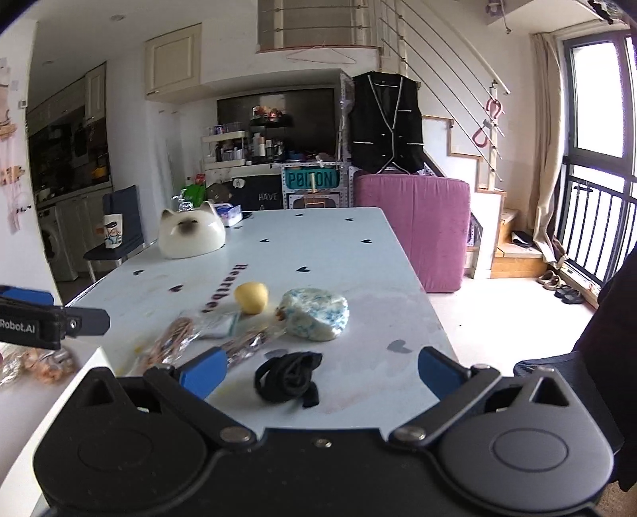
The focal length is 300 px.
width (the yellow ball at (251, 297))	0.05 m
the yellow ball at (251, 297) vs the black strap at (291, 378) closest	The black strap
